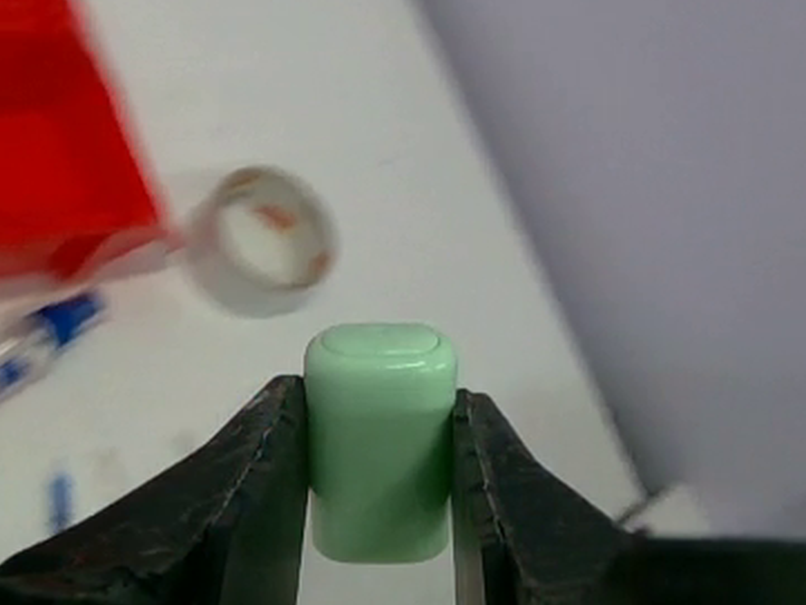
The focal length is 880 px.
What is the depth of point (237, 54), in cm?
63.5
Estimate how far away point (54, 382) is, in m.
0.458
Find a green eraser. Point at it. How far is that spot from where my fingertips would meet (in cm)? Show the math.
Where the fingertips would meet: at (379, 407), depth ≈ 14.9 cm
Green eraser: at (378, 378), depth ≈ 13.3 cm
Forward = object depth - fingertip depth = 13.3 - 14.9 = -1.6 cm
Right of the fingertips ≈ 0.0 cm
Down from the fingertips ≈ -0.6 cm
Total distance = √(forward² + right² + down²) = √((-1.6)² + 0.0² + (-0.6)²) = 1.7 cm
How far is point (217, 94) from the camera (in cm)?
61.0
